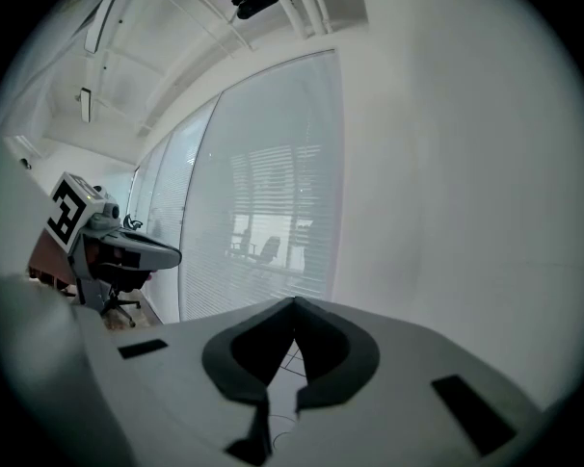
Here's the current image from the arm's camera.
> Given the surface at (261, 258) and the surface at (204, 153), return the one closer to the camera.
the surface at (261, 258)
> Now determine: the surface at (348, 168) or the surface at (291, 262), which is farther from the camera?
the surface at (291, 262)
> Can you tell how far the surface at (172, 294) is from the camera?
975 millimetres
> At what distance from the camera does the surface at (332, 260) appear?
496 millimetres
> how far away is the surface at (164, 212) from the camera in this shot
1106 millimetres
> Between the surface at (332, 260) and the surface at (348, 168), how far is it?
339 millimetres
